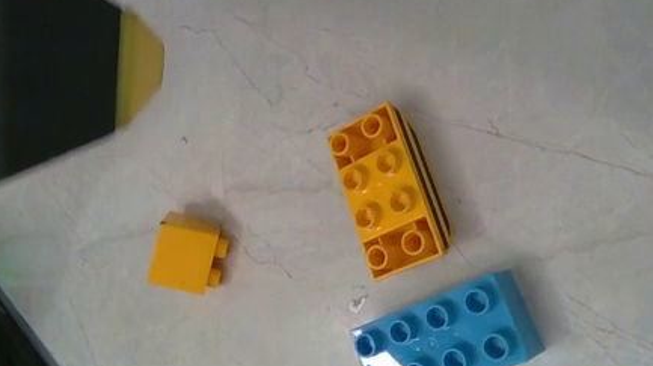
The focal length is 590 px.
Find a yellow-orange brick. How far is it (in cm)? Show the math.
Position in the image: (389, 192)
Endpoints: (361, 116), (415, 264)
Size in pixels = √((415 - 361)² + (264 - 116)²) = 158 px
Real size ≈ 6.1 cm
Distance from the camera = focal length · real size / size in pixels = 590 · 6.1 / 158 = 22.8 cm
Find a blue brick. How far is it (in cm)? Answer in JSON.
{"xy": [447, 338], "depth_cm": 21.2}
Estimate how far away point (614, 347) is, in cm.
19.7
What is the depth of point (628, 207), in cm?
19.7
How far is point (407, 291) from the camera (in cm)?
24.2
